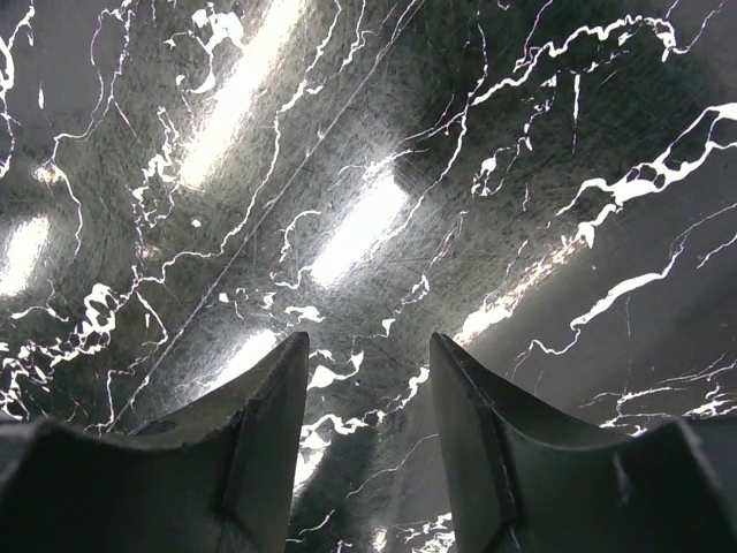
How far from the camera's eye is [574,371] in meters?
0.251

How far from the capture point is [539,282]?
0.231 m

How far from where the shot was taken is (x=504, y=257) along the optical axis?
9.00 inches

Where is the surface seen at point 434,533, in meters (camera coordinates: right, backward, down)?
(0.047, -0.345, 0.194)

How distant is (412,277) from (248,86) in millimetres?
125

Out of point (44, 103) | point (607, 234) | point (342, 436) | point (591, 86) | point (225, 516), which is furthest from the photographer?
point (342, 436)

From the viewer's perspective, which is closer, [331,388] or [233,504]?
[233,504]

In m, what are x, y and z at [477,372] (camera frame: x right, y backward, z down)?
(0.024, -0.105, 0.021)

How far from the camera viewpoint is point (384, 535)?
1.178ft

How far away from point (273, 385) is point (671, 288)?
0.207 metres

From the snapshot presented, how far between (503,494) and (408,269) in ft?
0.586

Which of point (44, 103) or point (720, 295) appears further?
point (44, 103)

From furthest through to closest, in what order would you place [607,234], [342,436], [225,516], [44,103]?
[342,436]
[44,103]
[607,234]
[225,516]

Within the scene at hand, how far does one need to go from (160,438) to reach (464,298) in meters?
0.197

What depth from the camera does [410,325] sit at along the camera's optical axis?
259 mm

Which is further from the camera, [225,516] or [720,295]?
[720,295]

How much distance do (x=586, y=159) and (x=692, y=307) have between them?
9.4cm

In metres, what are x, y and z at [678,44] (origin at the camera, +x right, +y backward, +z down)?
(0.119, -0.173, -0.092)

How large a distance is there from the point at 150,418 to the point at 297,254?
0.674 ft

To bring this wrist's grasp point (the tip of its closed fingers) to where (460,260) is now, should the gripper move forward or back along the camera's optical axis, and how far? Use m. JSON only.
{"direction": "forward", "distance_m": 0.085}

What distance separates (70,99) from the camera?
0.237 m

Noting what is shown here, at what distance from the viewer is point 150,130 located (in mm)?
236

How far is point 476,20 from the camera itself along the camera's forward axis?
183mm

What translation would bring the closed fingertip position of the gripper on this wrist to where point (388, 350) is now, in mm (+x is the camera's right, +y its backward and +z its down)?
(11, -122, 22)

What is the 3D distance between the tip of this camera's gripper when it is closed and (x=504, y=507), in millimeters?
85

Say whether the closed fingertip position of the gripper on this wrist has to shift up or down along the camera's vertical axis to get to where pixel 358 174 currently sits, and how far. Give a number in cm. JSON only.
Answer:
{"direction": "up", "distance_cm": 7.2}

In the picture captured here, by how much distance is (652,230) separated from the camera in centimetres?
20.7
